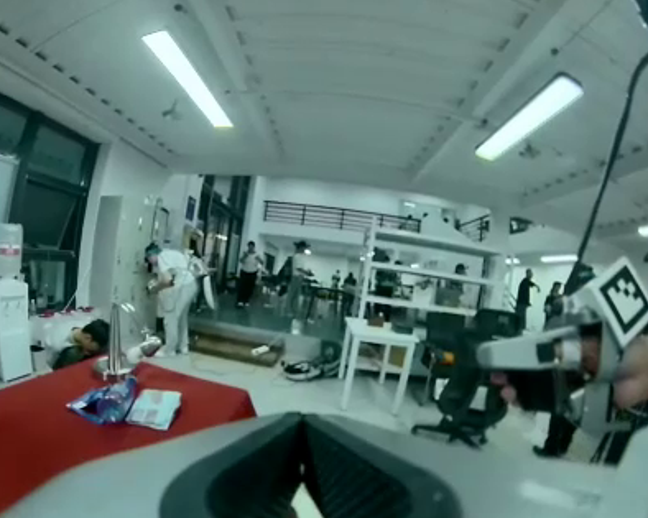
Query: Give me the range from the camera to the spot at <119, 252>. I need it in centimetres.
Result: Roughly 229.8 cm.
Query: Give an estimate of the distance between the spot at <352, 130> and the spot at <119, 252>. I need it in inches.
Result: Roughly 120.6 in.
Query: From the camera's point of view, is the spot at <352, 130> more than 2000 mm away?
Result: Yes.
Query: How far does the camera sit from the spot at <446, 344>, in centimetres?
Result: Roughly 255.5 cm.
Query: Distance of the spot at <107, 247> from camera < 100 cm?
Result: No.
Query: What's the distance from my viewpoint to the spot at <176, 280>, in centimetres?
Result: Roughly 253.6 cm.
